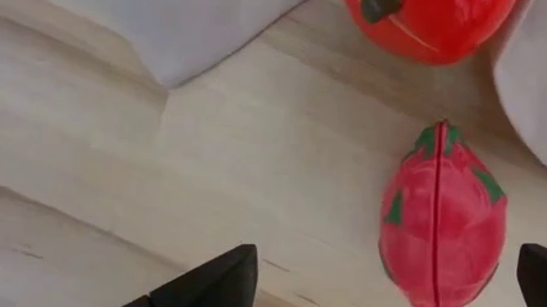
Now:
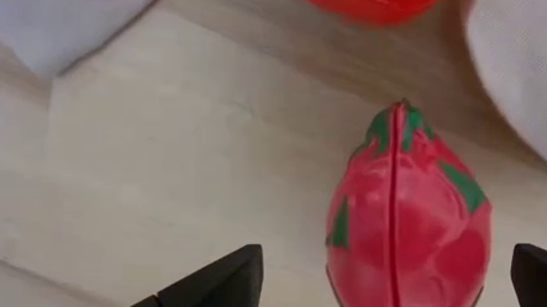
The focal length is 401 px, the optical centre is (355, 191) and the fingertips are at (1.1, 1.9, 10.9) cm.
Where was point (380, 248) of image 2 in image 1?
[426, 226]
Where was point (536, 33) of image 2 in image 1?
out of view
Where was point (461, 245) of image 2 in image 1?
[484, 229]
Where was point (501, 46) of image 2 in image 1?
[520, 83]
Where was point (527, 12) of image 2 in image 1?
[540, 58]
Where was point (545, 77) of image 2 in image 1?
out of view
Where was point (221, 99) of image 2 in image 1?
[297, 111]
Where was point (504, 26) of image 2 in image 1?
[522, 68]
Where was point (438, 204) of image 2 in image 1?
[469, 197]
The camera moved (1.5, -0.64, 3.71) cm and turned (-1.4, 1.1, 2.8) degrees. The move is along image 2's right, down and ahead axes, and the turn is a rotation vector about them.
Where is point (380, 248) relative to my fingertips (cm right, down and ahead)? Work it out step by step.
In image 1: (426, 226)
Lens distortion: small
Without the rotation = (426, 226) rotated by (1.4, -1.1, -2.8) degrees = (419, 213)
Shift in x = 419 − 380 = 39 px
Pixels from centre = 419 − 355 = 64 px
Depth = (focal length × move right − pixels from centre × move ahead) ÷ shift = (401 × 1.5 − 64 × 3.71) ÷ 39 = (601.5 − 237.44) ÷ 39 = 364.06 ÷ 39 = 9.3 cm
Right of the camera = (x − centre x) × depth ÷ focal length = (380 − 355) × 9.3 ÷ 401 = 0.6 cm
Down from the camera = (y − centre y) × depth ÷ focal length = (248 − 191) × 9.3 ÷ 401 = 1.3 cm
From the fingertips = (right, down, depth) − fingertips = (0.6, 1.3, 9.3) − (1.1, 1.9, 10.9) = (-0.5, -0.6, -1.6) cm
Is that point where the fingertips would close? maybe
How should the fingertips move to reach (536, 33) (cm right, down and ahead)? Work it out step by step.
In image 1: out of view, so can't triangulate
Estimated depth ≈ 10.9 cm
Right of the camera = (x − centre x) × depth ÷ focal length = (536 − 355) × 10.9 ÷ 401 = 4.9 cm
Down from the camera = (y − centre y) × depth ÷ focal length = (33 − 191) × 10.9 ÷ 401 = -4.3 cm
From the fingertips = (right, down, depth) − fingertips = (4.9, -4.3, 10.9) − (1.1, 1.9, 10.9) = (3.8, -6.2, 0.0) cm
Is that point where the fingertips would close? no
